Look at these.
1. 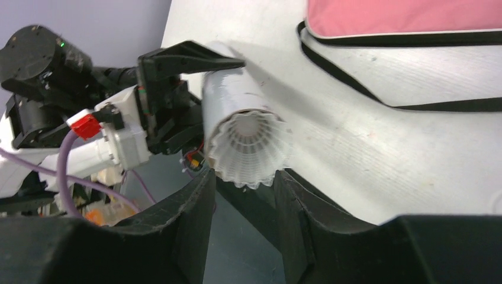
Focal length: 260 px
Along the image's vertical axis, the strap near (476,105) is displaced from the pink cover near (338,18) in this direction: down.
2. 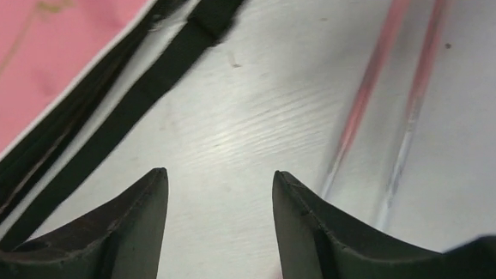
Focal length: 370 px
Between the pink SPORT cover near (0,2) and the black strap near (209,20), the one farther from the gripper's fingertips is the pink SPORT cover.
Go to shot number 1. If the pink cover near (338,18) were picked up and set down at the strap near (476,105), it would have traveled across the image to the right.
